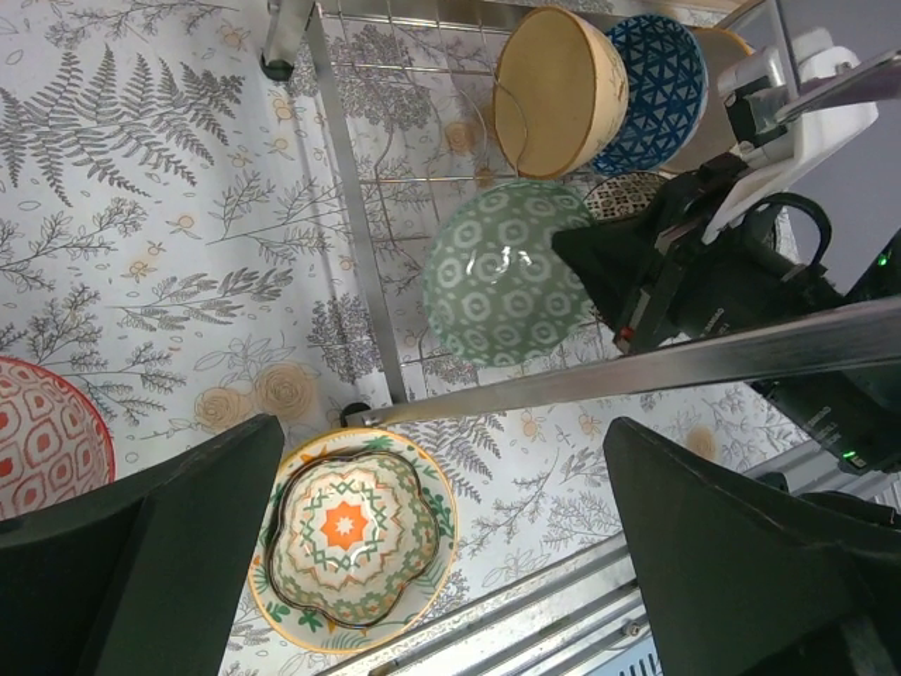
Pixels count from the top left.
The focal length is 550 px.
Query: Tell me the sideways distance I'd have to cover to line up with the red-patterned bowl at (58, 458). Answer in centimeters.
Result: 21.1 centimeters left.
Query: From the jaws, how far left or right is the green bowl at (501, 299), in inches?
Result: 1.4 inches right.
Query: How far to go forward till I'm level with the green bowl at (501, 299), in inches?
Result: 6.9 inches.
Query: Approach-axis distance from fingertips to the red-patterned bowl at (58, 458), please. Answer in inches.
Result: 2.4 inches.
